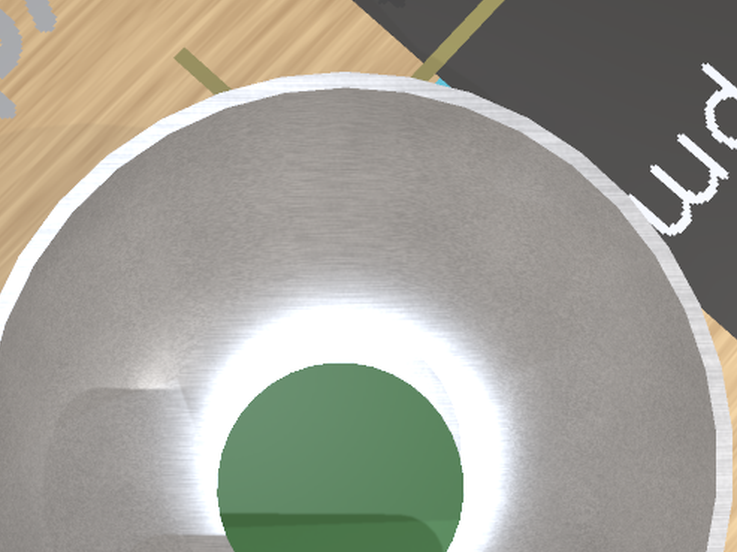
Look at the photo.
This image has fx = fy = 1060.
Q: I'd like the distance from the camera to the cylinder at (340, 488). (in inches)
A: Roughly 6.8 inches.
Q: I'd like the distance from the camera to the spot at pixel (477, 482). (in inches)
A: Roughly 8.7 inches.
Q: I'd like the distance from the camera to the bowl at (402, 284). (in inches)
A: Roughly 8.9 inches.
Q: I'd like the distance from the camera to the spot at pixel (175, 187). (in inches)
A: Roughly 8.0 inches.
